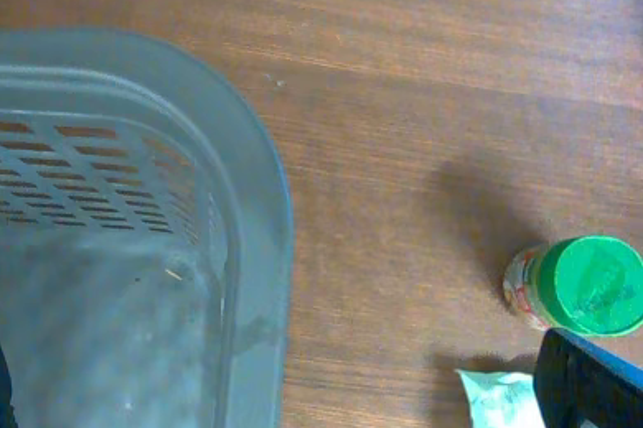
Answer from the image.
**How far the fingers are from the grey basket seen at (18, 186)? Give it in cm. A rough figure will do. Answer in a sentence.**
The grey basket seen at (18, 186) lies roughly 27 centimetres from the fingertips.

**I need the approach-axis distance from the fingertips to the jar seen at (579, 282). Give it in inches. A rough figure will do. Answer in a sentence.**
Ignoring sideways offset, the jar seen at (579, 282) is ahead of the fingertips along the tool axis by 8 inches.

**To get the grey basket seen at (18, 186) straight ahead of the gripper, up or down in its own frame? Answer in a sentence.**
In the gripper's own frame, the vertical direction toward the grey basket seen at (18, 186) is down.

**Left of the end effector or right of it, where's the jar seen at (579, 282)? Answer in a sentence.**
With respect to the fingers, the jar seen at (579, 282) is located on the right.

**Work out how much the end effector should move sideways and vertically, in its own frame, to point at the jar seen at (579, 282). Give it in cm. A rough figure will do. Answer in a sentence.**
The alignment correction needed for the jar seen at (579, 282) in the tool frame is 20 centimetres right and 15 centimetres down.

